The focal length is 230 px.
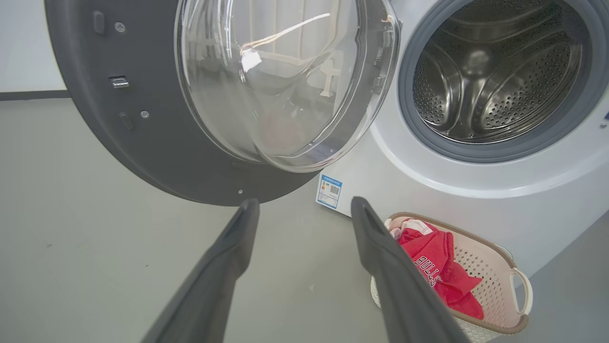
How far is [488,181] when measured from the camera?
0.504 m

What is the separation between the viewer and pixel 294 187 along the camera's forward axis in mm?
480

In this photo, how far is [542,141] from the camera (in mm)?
425

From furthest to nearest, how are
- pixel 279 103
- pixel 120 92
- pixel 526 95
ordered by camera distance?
1. pixel 526 95
2. pixel 279 103
3. pixel 120 92

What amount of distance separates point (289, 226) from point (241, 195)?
0.355 meters

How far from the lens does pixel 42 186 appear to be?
0.720 meters

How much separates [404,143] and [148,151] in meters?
0.514

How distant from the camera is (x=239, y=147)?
32.0cm

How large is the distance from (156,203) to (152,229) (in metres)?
0.105

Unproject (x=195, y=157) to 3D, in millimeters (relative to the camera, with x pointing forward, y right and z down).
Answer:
(296, -138, -10)

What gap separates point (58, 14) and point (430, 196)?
670mm

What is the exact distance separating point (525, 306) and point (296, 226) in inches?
21.18

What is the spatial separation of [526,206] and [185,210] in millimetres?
870

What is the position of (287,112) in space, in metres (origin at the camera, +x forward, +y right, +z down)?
(0.354, -0.025, -0.080)

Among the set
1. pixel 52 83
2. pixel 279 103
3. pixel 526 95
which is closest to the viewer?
pixel 279 103

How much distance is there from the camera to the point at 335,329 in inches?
19.34

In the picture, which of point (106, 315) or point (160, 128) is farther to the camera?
point (106, 315)

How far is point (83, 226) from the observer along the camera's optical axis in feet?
2.068

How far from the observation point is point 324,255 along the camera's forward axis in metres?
0.639

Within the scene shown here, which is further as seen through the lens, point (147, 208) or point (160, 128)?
point (147, 208)

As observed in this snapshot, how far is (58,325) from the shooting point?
1.448 feet

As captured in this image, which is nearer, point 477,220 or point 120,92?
point 120,92

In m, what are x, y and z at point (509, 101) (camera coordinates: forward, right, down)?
(0.684, 0.619, -0.194)
